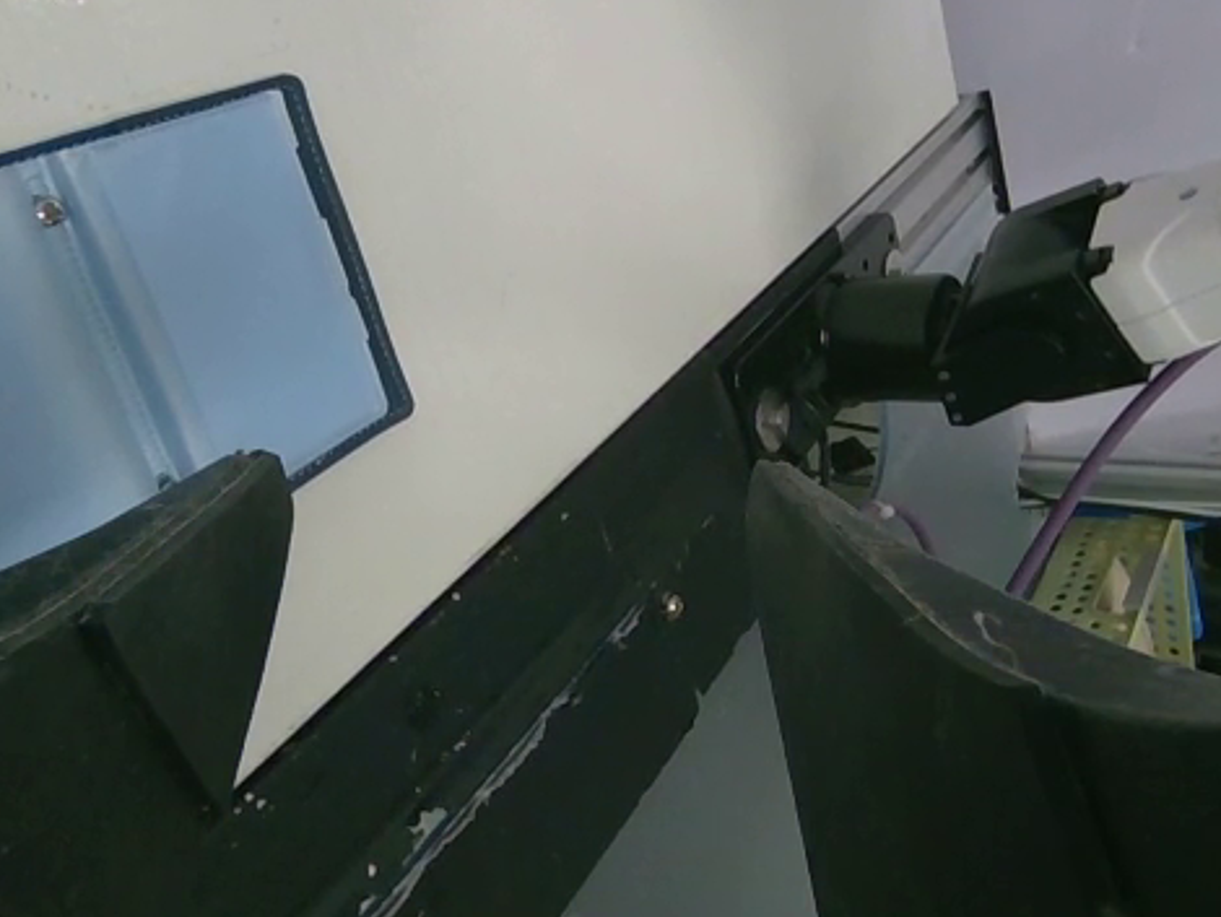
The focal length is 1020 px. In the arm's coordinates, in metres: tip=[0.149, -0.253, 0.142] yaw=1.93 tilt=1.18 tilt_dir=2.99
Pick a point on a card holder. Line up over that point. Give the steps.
Card holder: at (6, 349)
Going straight down, the gripper lands at: (109, 445)
Error right in the image ≈ -0.024 m
Error up in the image ≈ 0.021 m
Image right, in the arm's axes = (cos(yaw), sin(yaw)) = (cos(1.93), sin(1.93)) = (-0.352, 0.936)
Image up, in the arm's axes = (-sin(yaw), cos(yaw)) = (-0.936, -0.352)
Move = error right * image right + error up * image up = -0.024 * (-0.352, 0.936) + 0.021 * (-0.936, -0.352) = (-0.011, -0.030) m
Goal = tip + move = (0.149, -0.253) + (-0.011, -0.030) = (0.138, -0.283) m
Distance to move = sqrt((-0.011)^2 + (-0.030)^2) = 0.032 m
Lined up to begin with (within 0.02 m)? 0.032 >= 0.02, so no
